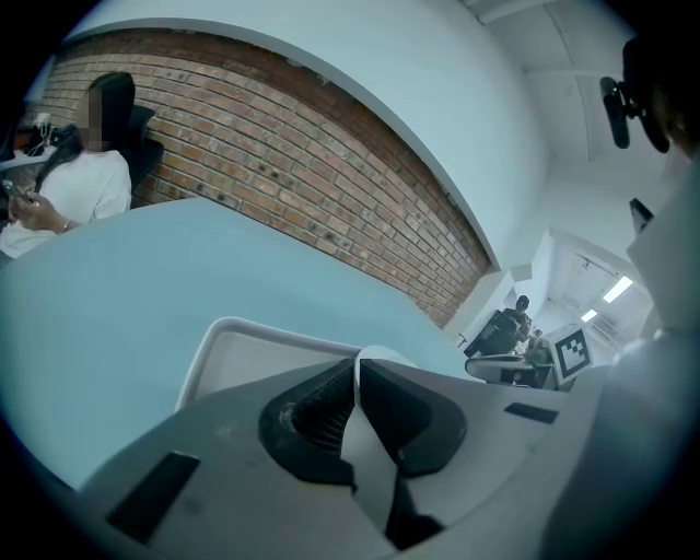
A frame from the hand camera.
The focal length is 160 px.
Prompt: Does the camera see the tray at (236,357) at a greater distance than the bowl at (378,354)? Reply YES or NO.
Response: NO

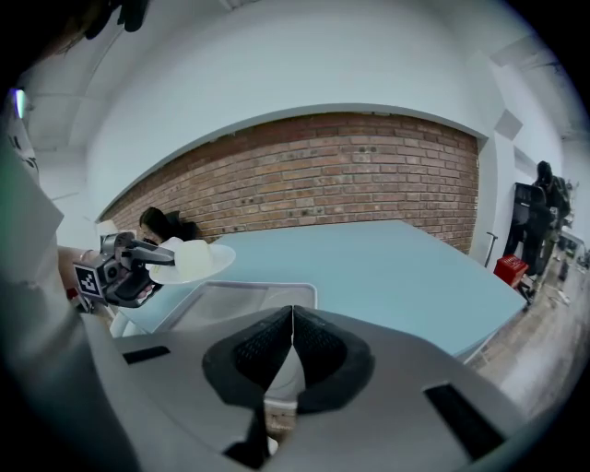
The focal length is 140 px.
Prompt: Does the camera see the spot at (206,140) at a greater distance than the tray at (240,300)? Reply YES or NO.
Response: YES

